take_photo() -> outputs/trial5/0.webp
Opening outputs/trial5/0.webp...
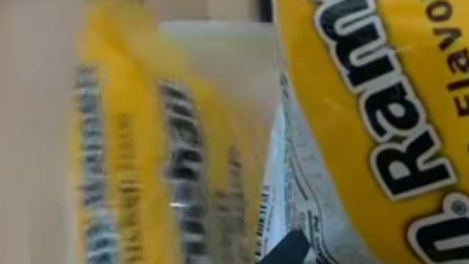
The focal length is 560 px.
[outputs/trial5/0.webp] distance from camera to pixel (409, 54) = 6.4 cm
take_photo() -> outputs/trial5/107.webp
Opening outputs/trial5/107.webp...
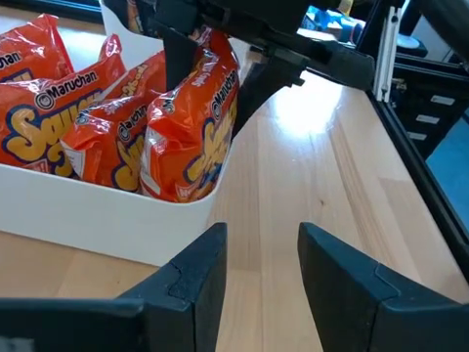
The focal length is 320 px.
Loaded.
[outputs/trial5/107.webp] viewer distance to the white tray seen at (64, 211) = 19.9 cm
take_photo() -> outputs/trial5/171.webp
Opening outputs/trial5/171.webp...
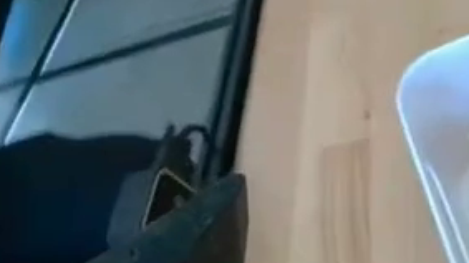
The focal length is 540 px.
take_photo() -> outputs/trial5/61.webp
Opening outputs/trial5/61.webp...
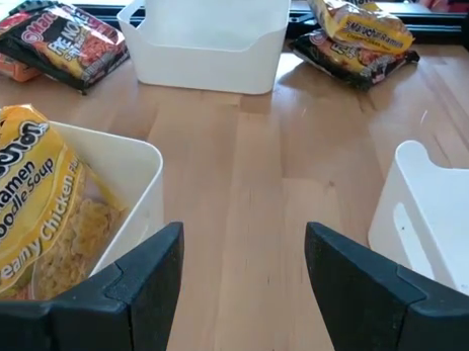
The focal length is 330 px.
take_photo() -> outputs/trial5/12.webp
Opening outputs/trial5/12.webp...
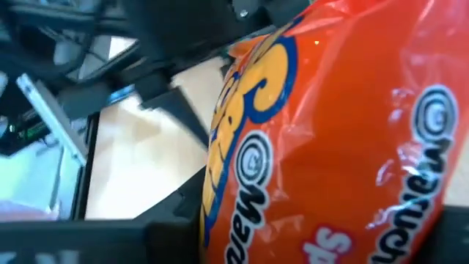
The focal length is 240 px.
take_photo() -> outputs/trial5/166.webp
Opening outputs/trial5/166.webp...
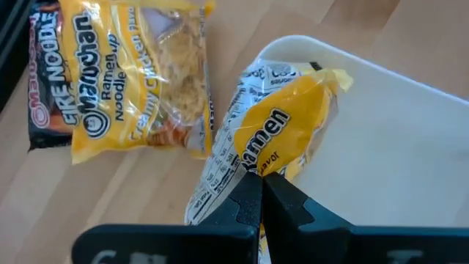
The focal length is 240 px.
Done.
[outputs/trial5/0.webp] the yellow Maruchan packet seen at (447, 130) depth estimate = 6.1 cm
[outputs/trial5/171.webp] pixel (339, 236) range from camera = 28.2 cm
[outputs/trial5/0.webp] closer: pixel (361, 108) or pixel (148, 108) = Pixel (361, 108)
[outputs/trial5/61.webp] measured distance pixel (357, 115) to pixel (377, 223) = 17.7 cm
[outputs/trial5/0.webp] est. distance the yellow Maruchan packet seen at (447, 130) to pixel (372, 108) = 1.0 cm
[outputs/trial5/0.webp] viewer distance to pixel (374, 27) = 6.6 cm
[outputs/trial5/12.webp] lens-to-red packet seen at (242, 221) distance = 5.9 cm
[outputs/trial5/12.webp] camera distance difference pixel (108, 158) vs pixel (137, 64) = 18.5 cm
